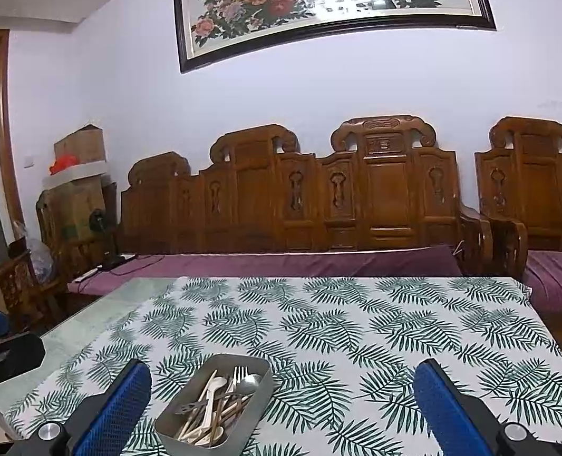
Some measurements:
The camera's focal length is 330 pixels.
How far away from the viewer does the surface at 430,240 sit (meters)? 1.423m.
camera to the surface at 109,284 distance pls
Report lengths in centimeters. 152.6cm.
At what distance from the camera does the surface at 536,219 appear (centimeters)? 121.9cm.
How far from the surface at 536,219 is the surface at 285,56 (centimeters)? 153.3cm.
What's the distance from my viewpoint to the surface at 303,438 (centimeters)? 38.9cm.
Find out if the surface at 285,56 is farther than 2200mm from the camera Nope.
